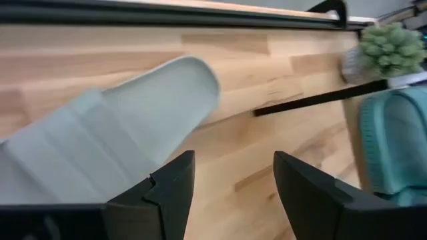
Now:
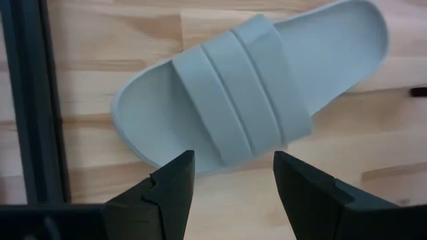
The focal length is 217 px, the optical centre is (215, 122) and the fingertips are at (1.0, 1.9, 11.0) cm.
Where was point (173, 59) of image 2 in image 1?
[9, 139]
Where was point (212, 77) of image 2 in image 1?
[52, 149]
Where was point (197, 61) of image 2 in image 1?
[35, 138]
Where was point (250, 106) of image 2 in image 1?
[95, 166]
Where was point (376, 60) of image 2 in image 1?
[211, 100]
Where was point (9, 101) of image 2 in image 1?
out of view
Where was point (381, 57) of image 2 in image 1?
[215, 97]
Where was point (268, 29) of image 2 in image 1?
[98, 99]
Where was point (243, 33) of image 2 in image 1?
[78, 105]
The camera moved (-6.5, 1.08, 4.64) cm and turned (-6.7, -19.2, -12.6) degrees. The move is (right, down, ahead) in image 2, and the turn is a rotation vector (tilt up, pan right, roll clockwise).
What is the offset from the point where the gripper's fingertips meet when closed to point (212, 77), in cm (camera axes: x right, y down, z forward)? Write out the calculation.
Same point in image 1: (52, 149)
Lens distortion: small
Without the rotation = (52, 149) rotated by (6.7, 19.2, 12.6) degrees = (146, 98)
Shift in x = 146 - 212 = -66 px
Pixels from centre = 146 - 215 = -69 px
Depth = (focal length * move right - pixels from centre * move ahead) / shift = (217 * (-6.5) - (-69) * 4.64) / (-66) = (-1410.5 - (-320.16)) / (-66) = -1090.34 / (-66) = 16.5 cm
Right of the camera = (x - centre x) * depth / focal length = (212 - 215) * 16.5 / 217 = -0.2 cm
Down from the camera = (y - centre y) * depth / focal length = (77 - 122) * 16.5 / 217 = -3.4 cm
Offset = (right, down, depth) - fingertips = (-0.2, -3.4, 16.5) - (1.0, 1.9, 11.0) = (-1.2, -5.3, 5.5) cm
Is that point where the fingertips would close? no
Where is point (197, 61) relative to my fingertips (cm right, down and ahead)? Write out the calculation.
Same point in image 1: (35, 138)
Lens distortion: small
Without the rotation = (35, 138) rotated by (6.7, 19.2, 12.6) degrees = (136, 86)
Shift in x = 136 - 197 = -61 px
Pixels from centre = 136 - 215 = -79 px
Depth = (focal length * move right - pixels from centre * move ahead) / shift = (217 * (-6.5) - (-79) * 4.64) / (-61) = (-1410.5 - (-366.56)) / (-61) = -1043.94 / (-61) = 17.1 cm
Right of the camera = (x - centre x) * depth / focal length = (197 - 215) * 17.1 / 217 = -1.4 cm
Down from the camera = (y - centre y) * depth / focal length = (61 - 122) * 17.1 / 217 = -4.8 cm
Offset = (right, down, depth) - fingertips = (-1.4, -4.8, 17.1) - (1.0, 1.9, 11.0) = (-2.4, -6.7, 6.1) cm
Is that point where the fingertips would close? no
